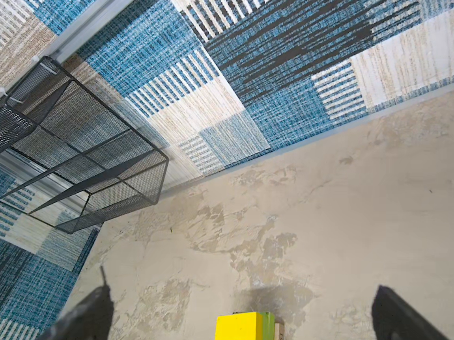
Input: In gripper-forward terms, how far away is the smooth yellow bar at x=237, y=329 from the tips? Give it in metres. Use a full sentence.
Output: Moving straight along its axis, the tool tip reaches the level of the smooth yellow bar at x=237, y=329 after 0.139 metres.
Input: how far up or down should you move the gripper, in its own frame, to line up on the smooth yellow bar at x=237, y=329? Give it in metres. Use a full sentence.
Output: The TCP, moving up or down in the gripper's own frame to center on the smooth yellow bar at x=237, y=329, needs to go 0.237 metres down.
